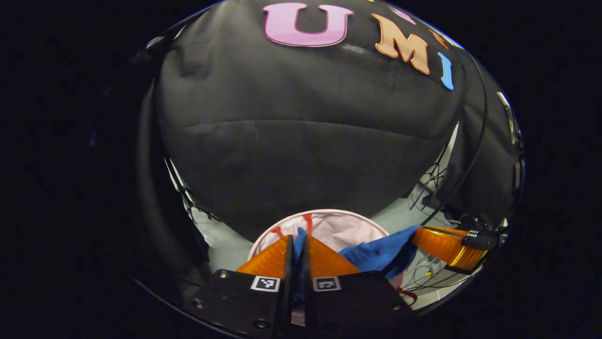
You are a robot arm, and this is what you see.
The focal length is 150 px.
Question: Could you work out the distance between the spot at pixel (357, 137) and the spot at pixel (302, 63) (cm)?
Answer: 33.6 cm

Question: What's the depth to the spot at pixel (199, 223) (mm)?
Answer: 846 mm

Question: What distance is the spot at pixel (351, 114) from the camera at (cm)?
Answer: 44.9 cm

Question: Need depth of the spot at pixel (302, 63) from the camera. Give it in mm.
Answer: 338 mm

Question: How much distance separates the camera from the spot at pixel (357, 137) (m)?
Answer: 0.496 m

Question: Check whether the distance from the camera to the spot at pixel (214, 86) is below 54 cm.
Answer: yes

